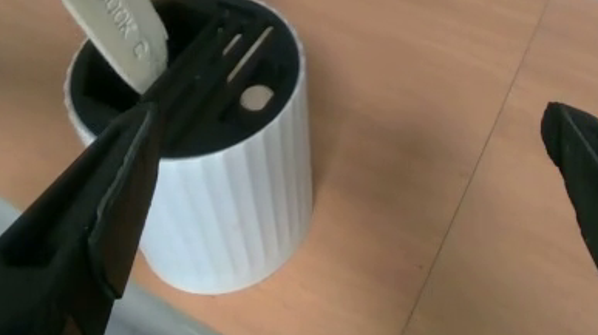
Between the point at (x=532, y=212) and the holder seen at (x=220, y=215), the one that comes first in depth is the holder seen at (x=220, y=215).
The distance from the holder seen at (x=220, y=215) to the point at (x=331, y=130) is 24.0 centimetres.
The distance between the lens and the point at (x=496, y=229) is 47.5 centimetres.
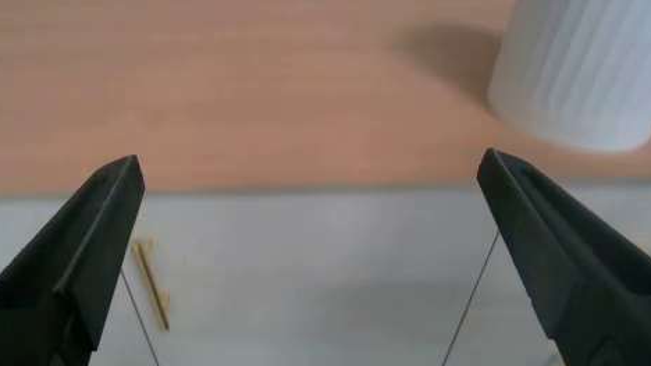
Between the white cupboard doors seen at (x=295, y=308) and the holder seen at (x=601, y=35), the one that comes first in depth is the holder.
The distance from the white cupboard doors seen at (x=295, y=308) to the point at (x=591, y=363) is 47.8 centimetres.
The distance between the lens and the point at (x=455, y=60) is 58.6 centimetres.
